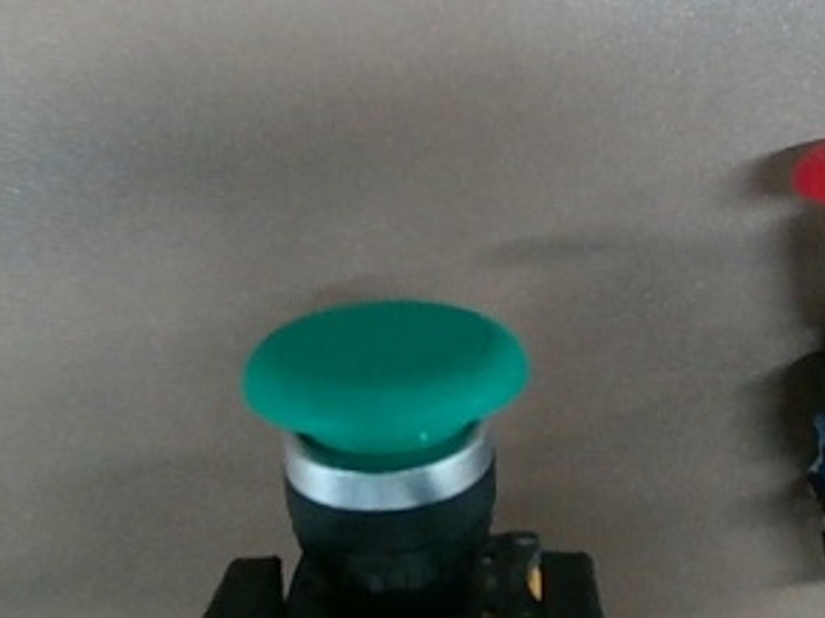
- the green button physical width: 3.5 centimeters
- camera-to-green button distance: 13.5 centimeters
